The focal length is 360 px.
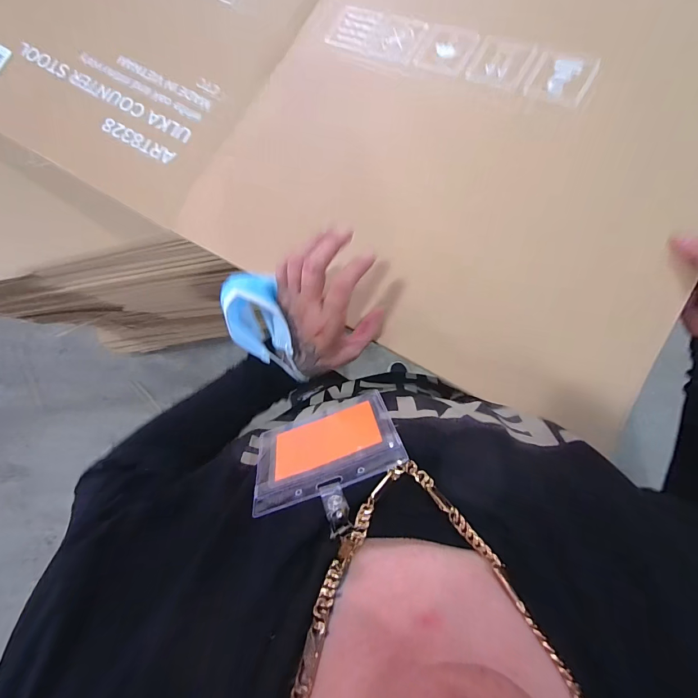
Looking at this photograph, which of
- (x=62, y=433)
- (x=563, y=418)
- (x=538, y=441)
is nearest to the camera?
(x=538, y=441)

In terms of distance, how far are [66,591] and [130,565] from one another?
3.2 centimetres

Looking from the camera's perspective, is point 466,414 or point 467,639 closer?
point 467,639

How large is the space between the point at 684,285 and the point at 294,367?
36.9 centimetres

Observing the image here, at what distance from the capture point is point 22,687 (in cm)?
16.8

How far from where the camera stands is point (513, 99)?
43.0cm

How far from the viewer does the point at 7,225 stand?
713 mm

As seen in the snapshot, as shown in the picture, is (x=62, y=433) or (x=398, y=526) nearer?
(x=398, y=526)

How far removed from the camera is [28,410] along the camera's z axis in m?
1.588

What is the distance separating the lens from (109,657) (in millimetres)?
172

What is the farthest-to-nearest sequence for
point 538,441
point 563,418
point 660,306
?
1. point 563,418
2. point 660,306
3. point 538,441

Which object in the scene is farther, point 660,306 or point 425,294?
point 425,294

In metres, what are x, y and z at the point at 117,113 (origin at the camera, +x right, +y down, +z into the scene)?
(-0.346, -0.353, 0.539)

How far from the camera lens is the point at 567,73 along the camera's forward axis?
16.23 inches

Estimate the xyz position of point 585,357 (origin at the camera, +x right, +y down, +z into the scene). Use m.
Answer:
(0.246, 0.008, 0.374)

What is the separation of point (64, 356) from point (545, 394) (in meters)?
1.905

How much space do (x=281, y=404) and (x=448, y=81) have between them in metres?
0.450

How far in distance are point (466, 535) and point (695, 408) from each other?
12.31 inches

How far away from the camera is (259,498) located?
227 mm

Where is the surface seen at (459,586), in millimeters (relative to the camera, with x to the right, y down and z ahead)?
(56, 121, 184)

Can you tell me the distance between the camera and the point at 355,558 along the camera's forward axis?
0.196 metres

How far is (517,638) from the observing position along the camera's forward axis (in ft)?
0.534

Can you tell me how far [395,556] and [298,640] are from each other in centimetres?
6.2
